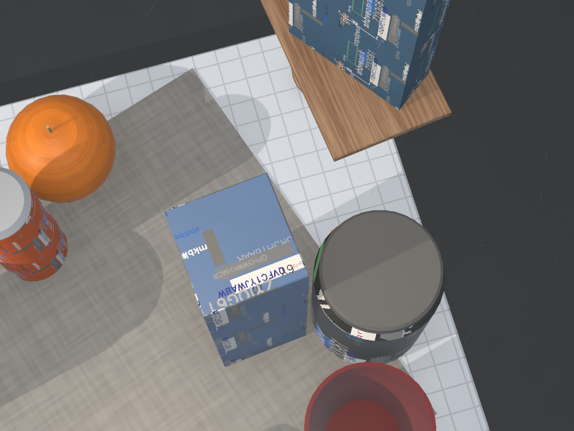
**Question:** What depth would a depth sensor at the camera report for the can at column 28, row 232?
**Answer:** approx. 30.0 inches

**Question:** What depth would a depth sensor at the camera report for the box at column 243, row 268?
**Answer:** approx. 25.7 inches

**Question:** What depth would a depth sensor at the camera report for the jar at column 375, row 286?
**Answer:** approx. 28.3 inches

